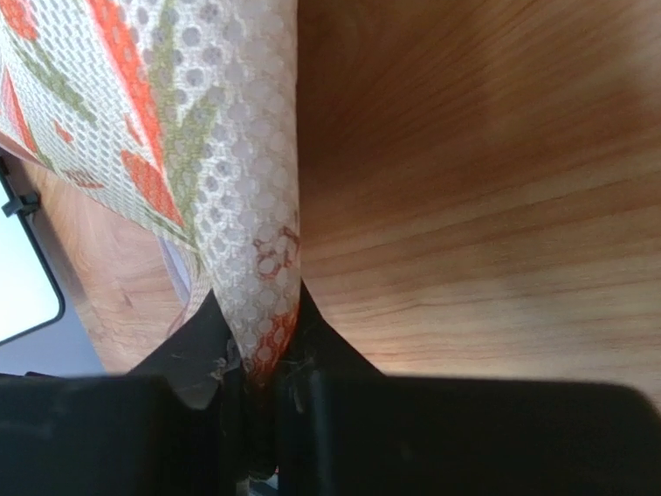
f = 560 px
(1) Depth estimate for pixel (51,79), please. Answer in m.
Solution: It's about 0.133 m away.
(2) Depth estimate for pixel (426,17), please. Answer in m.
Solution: It's about 0.111 m away.
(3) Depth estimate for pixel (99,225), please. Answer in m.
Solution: It's about 0.409 m away.
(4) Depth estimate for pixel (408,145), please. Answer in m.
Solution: It's about 0.131 m away.
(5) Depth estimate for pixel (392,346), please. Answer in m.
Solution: It's about 0.172 m away.
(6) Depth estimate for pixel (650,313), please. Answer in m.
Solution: It's about 0.105 m away.
